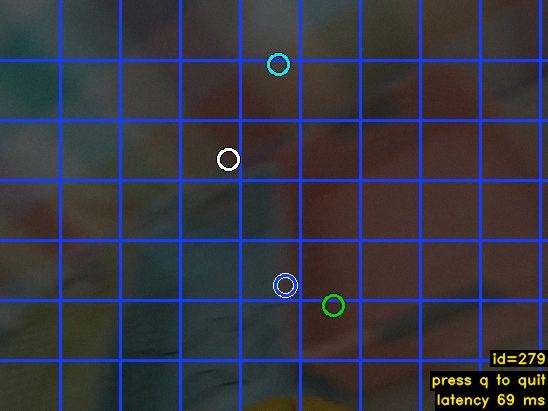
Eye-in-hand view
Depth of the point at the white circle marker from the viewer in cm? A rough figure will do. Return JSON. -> {"value_cm": 64}
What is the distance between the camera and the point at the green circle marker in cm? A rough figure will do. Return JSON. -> {"value_cm": 45}
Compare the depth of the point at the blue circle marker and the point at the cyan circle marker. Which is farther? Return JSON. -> {"value": "point at the cyan circle marker"}
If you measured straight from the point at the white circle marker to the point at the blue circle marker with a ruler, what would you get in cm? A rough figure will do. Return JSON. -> {"value_cm": 29}
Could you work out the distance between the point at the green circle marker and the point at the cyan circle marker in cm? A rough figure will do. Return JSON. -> {"value_cm": 28}
